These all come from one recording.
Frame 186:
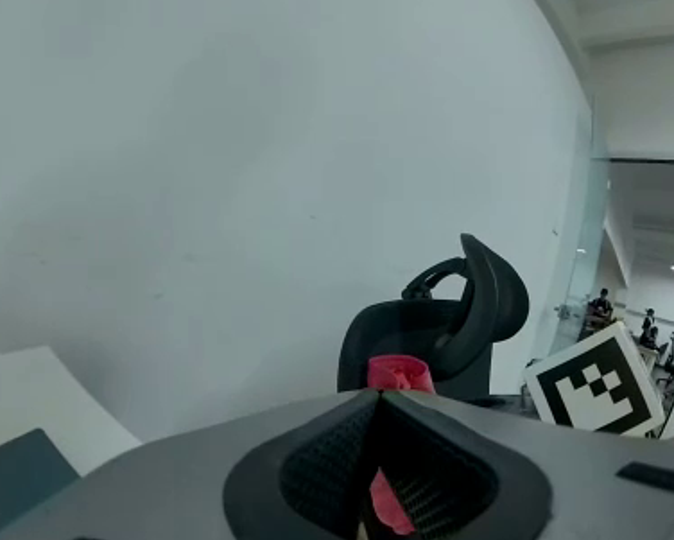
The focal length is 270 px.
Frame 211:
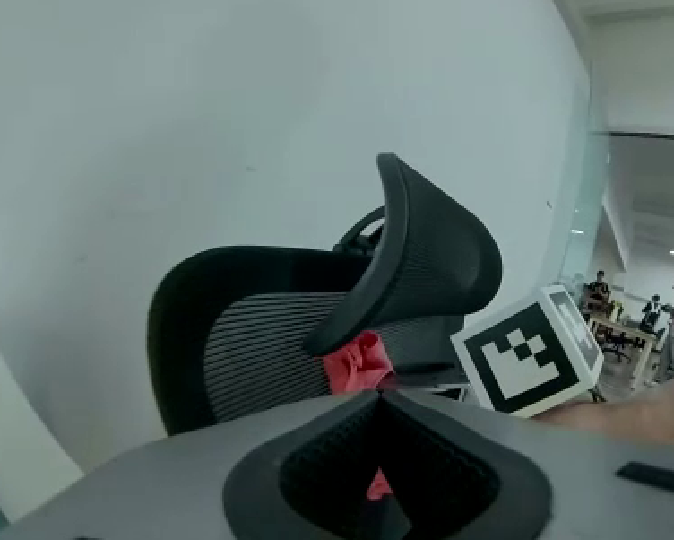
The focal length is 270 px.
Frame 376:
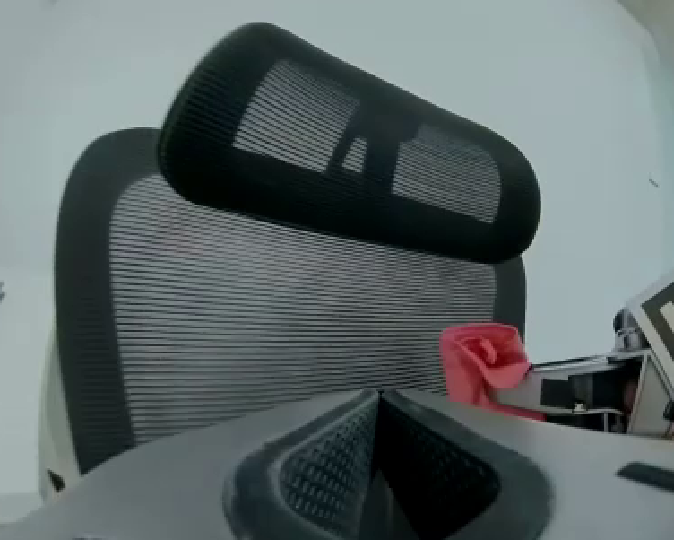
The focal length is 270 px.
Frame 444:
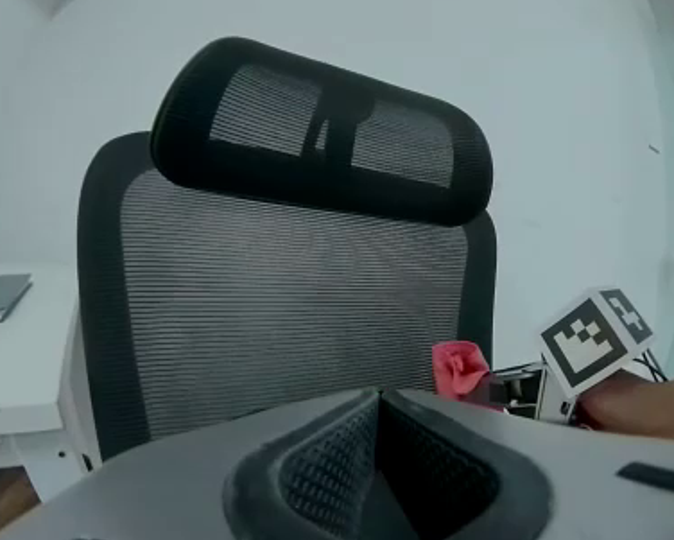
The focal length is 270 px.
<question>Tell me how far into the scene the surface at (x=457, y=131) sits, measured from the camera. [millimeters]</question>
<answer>282 mm</answer>
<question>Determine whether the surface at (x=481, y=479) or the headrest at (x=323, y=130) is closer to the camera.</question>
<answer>the surface at (x=481, y=479)</answer>
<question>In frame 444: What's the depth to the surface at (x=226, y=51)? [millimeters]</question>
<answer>205 mm</answer>
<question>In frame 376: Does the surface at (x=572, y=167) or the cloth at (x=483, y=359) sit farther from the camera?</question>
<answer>the surface at (x=572, y=167)</answer>
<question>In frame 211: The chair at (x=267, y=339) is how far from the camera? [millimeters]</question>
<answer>219 mm</answer>
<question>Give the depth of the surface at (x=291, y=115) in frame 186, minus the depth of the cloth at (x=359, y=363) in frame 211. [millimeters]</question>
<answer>249 mm</answer>
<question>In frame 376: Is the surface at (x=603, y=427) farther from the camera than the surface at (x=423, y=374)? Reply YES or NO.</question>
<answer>NO</answer>
